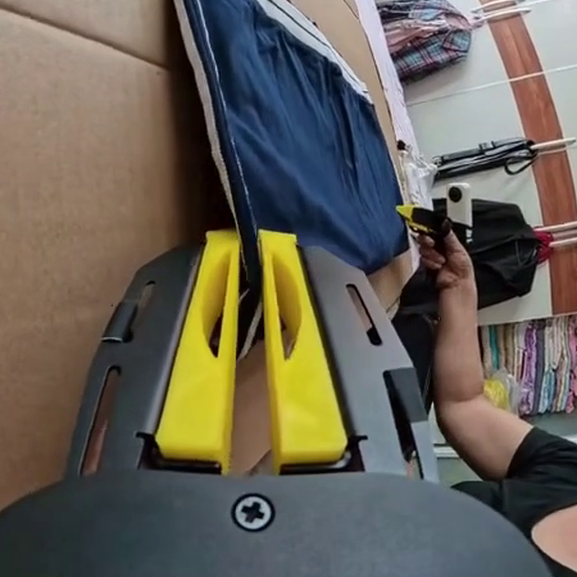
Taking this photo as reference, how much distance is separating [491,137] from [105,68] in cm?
329.7

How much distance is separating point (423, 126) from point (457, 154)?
413mm

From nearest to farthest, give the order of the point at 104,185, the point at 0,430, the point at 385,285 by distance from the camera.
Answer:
the point at 0,430
the point at 104,185
the point at 385,285

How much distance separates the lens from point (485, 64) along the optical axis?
2547 millimetres

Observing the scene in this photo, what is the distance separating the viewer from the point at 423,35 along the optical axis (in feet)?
8.113

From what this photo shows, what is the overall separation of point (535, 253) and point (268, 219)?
3.046m

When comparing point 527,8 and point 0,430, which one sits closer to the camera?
point 0,430

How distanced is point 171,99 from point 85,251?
15.3cm

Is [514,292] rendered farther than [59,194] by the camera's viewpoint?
Yes

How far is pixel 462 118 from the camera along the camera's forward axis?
2760 millimetres

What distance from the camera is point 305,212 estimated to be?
390 mm

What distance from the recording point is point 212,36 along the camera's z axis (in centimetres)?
26.3

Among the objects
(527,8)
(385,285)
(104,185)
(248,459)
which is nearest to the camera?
(104,185)

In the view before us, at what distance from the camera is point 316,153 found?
475 mm

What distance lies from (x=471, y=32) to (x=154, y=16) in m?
3.530

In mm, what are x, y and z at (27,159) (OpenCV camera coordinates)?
(-141, -66, 153)

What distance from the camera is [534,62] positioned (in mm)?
2334

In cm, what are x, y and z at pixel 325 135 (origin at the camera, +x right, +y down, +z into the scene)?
(6.0, -23.2, 52.1)

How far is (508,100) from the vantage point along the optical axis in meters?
2.531

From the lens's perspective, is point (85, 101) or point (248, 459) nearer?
point (85, 101)

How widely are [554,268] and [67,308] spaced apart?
134.02 inches

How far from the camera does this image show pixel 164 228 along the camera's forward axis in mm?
251

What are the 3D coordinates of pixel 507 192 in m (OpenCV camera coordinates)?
(1.865, -0.731, 2.693)
